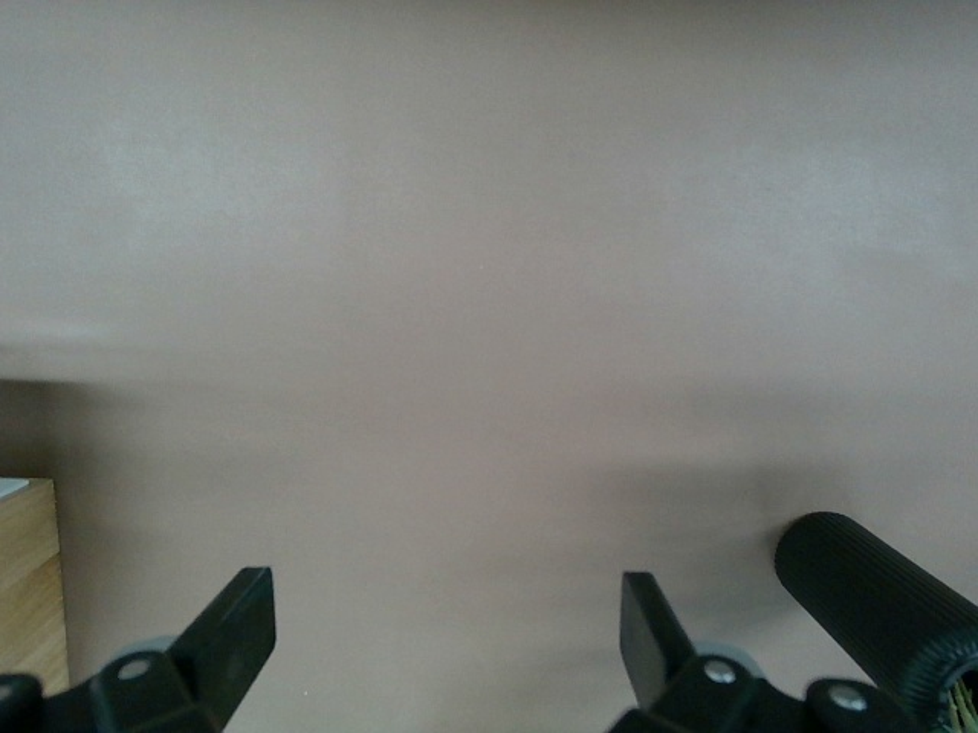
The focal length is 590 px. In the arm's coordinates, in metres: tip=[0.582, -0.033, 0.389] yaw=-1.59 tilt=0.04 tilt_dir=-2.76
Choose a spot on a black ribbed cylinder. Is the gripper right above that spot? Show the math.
Black ribbed cylinder: pixel (879, 602)
Where the gripper would land: (470, 370)
Gap right in the image ≈ 0.317 m
Gap up in the image ≈ -0.168 m
Image right, in the arm's axes = (cos(yaw), sin(yaw)) = (cos(-1.59), sin(-1.59)) = (-0.019, -1.000)
Image up, in the arm's axes = (-sin(yaw), cos(yaw)) = (1.000, -0.019)
Move = gap right × image right + gap up × image up = 0.317 × (-0.019, -1.000) + (-0.168) × (1.000, -0.019) = (-0.174, -0.314) m
New position = tip + move = (0.582, -0.033) + (-0.174, -0.314) = (0.408, -0.347) m
Length of the move = √((-0.174)² + (-0.314)²) = 0.359 m
Lined up (within 0.02 m)? 0.359 ≥ 0.02, so no
